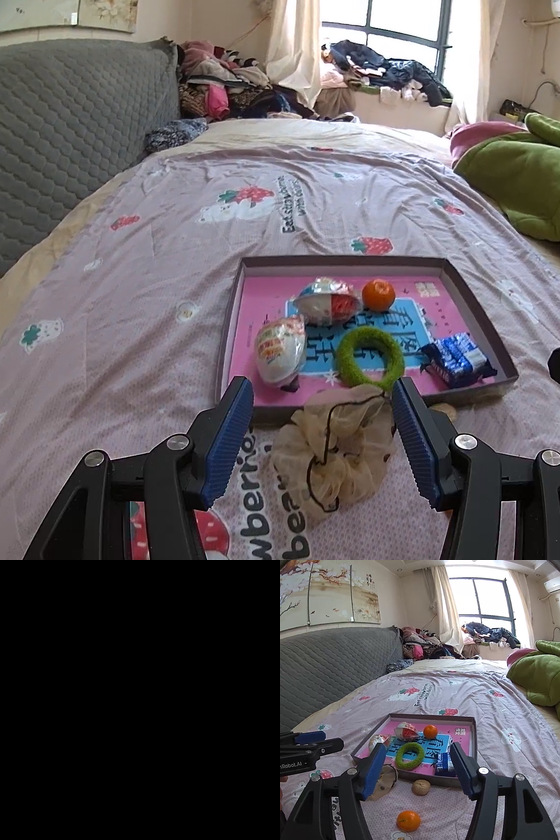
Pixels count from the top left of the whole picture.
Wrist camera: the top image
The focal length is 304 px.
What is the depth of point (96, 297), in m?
0.341
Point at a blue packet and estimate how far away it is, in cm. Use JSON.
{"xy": [455, 361], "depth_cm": 28.3}
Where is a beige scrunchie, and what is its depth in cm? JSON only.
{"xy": [337, 451], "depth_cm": 20.3}
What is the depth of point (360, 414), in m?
0.217
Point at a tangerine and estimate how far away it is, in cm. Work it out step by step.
Location: (378, 295)
Opposite edges: (378, 278), (378, 312)
Apparent span = 312 - 278 = 34 px
True span: about 4.0 cm
Distance from the camera = focal length * true span / apparent span = 304 * 4.0 / 34 = 35.8 cm
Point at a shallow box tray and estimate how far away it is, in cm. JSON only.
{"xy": [477, 307], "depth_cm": 35.1}
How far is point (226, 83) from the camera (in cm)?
142.9
